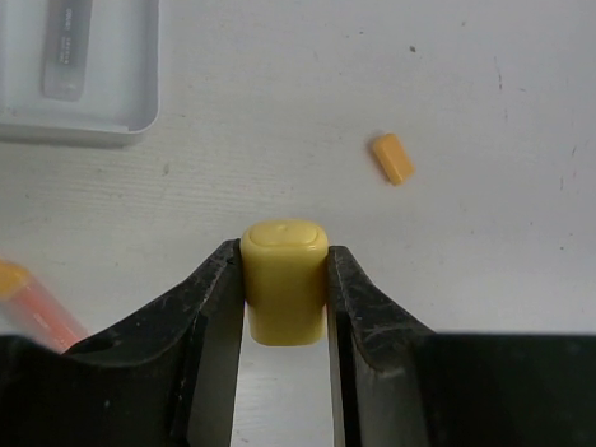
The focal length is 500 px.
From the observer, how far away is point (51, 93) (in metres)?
0.316

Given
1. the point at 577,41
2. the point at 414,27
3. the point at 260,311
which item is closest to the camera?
the point at 260,311

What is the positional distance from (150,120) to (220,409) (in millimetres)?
266

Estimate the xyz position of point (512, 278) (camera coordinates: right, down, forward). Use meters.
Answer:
(0.213, 0.054, 0.494)

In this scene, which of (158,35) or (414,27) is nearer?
(158,35)

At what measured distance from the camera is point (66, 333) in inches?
12.35

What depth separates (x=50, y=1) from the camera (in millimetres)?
317

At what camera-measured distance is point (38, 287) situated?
1.020 feet

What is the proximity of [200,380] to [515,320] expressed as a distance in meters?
0.476

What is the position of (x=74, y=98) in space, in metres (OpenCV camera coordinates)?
(-0.146, -0.082, 0.323)

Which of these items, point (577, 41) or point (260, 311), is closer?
point (260, 311)

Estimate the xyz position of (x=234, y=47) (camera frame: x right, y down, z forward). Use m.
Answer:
(-0.048, -0.135, 0.377)

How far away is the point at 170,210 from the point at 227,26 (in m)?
0.148

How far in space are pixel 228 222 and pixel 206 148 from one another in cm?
5.6

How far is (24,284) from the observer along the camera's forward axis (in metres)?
0.304

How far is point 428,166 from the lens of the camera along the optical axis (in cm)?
45.3

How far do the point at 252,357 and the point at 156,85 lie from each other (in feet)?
0.678

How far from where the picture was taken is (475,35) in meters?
0.485

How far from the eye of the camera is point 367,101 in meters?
0.428

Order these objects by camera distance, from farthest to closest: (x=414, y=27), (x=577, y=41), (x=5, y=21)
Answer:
(x=577, y=41)
(x=414, y=27)
(x=5, y=21)

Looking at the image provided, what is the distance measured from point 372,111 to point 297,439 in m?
0.274

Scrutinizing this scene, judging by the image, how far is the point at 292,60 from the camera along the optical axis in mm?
398

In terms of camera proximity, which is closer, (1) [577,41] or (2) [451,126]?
(2) [451,126]
